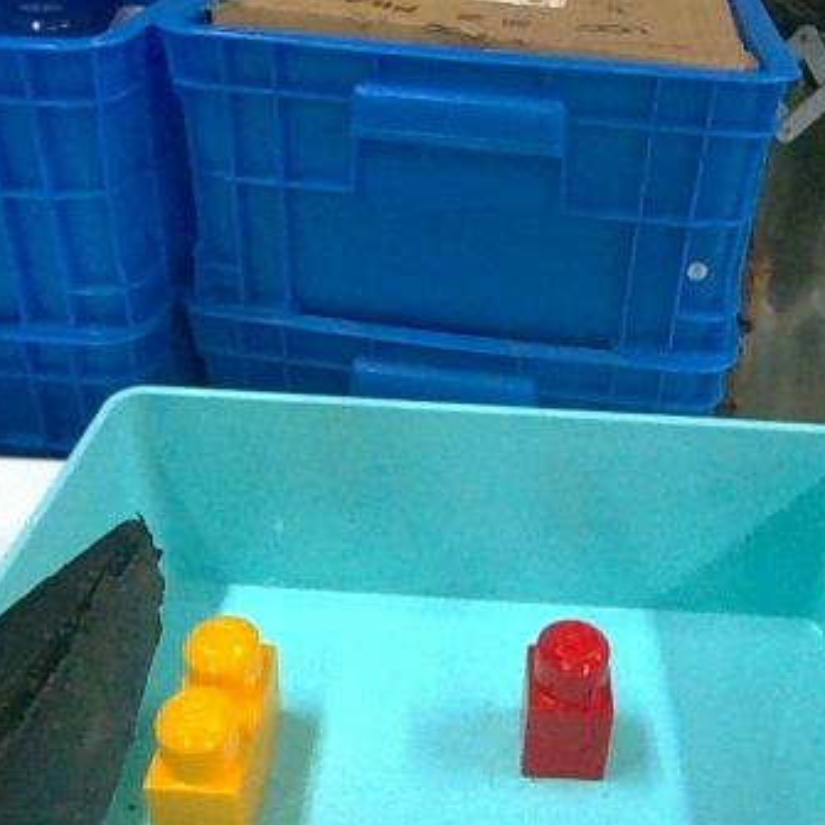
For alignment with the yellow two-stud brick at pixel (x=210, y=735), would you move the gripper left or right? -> Left
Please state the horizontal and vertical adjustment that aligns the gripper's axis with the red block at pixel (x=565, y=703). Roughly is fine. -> Right: 2 cm, then down: 22 cm
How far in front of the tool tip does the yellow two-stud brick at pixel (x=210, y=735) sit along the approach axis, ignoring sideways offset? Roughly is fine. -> 13 cm
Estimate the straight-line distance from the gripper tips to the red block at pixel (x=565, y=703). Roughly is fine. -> 27 cm
